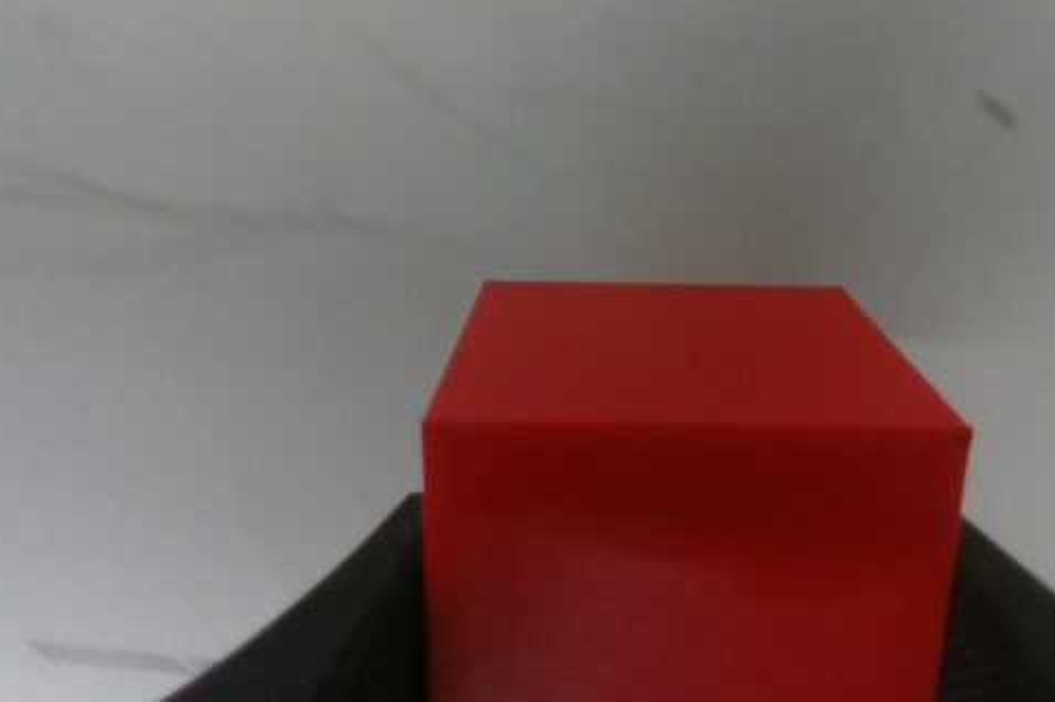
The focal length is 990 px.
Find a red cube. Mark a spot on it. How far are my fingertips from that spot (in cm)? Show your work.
Where the fingertips would meet: at (670, 569), depth ≈ 11.9 cm
Red cube: at (694, 471), depth ≈ 9.5 cm
Forward = object depth - fingertip depth = 9.5 - 11.9 = -2.4 cm
Right of the fingertips ≈ 0.1 cm
Down from the fingertips ≈ -1.6 cm
Total distance = sqrt(forward^2 + right^2 + down^2) = sqrt((-2.4)^2 + 0.1^2 + (-1.6)^2) = 2.9 cm
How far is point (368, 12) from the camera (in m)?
0.168
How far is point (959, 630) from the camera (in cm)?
9.5
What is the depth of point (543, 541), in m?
0.095
